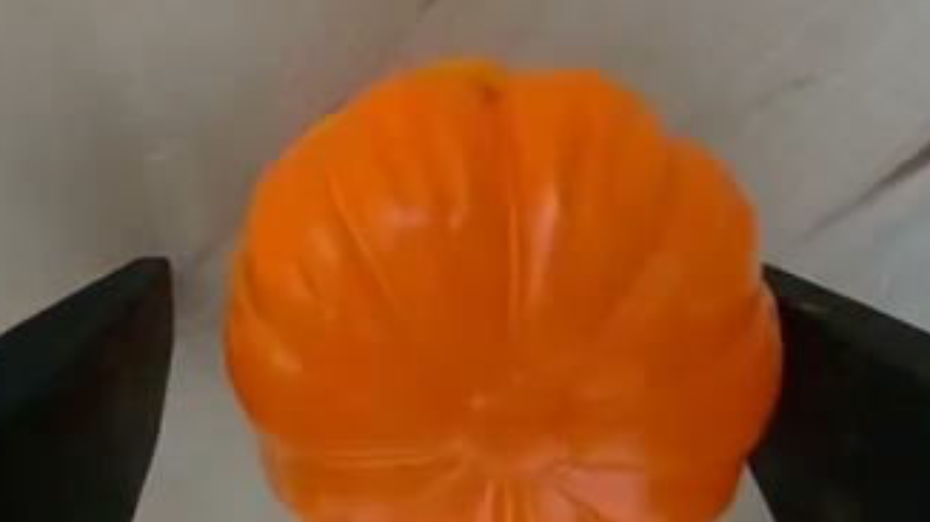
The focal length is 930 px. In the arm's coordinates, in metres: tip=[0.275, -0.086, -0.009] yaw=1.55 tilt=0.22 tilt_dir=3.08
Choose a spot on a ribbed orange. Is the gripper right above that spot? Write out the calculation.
Ribbed orange: pixel (497, 323)
Going straight down, the gripper lands at: (419, 295)
Gap right in the picture ≈ 0.002 m
Gap up in the picture ≈ 0.009 m, after correcting for the viewing angle (in raw pixels, the point is below the landing spot)
Picture right, in the arm's axes = (cos(yaw), sin(yaw)) = (cos(1.55), sin(1.55)) = (0.021, 1.000)
Picture up, in the arm's axes = (-sin(yaw), cos(yaw)) = (-1.000, 0.021)
Move = gap right × picture right + gap up × picture up = 0.002 × (0.021, 1.000) + 0.009 × (-1.000, 0.021) = (-0.009, 0.002) m
Goal = tip + move = (0.275, -0.086) + (-0.009, 0.002) = (0.266, -0.084) m
Distance to move = √((-0.009)² + 0.002²) = 0.009 m
Lined up (within 0.02 m)? 0.009 < 0.02, so yes
